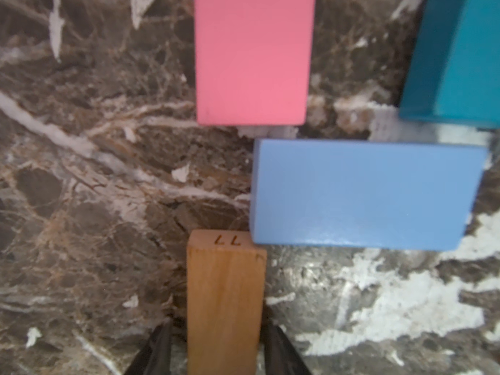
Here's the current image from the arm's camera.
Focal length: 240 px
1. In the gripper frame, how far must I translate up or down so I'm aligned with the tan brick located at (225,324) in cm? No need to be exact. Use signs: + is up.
+2
